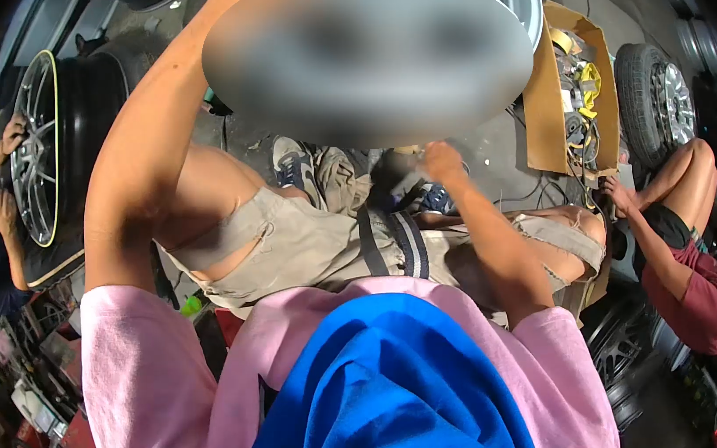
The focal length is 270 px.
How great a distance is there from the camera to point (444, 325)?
219 mm

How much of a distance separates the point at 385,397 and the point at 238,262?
0.211 m

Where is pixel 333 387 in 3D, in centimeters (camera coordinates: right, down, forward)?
(-1.9, 12.3, 17.7)

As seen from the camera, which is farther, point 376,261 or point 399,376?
point 376,261

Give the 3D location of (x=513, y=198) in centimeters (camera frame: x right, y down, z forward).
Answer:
(45.9, -8.3, 70.3)

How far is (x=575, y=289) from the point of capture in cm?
64.7

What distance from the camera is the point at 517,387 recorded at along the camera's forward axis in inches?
6.68

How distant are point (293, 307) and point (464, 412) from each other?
228 millimetres

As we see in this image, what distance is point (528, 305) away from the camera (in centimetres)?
29.3

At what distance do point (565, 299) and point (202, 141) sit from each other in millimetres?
1253

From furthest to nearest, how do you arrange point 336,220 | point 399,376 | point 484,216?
point 336,220, point 484,216, point 399,376

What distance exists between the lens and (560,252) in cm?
33.3

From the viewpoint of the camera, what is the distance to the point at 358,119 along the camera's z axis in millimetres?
631

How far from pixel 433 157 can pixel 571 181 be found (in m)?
0.595

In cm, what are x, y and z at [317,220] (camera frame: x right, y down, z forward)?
(-6.1, -0.6, 40.1)

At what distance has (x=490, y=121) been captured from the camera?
634mm

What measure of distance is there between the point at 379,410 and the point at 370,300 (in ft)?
0.367

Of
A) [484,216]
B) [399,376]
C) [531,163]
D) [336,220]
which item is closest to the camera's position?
[399,376]

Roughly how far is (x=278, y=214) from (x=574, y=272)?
467 millimetres

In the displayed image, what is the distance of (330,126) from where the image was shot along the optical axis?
0.637 meters

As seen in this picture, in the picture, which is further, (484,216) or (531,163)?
(531,163)

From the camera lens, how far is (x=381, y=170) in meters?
0.706
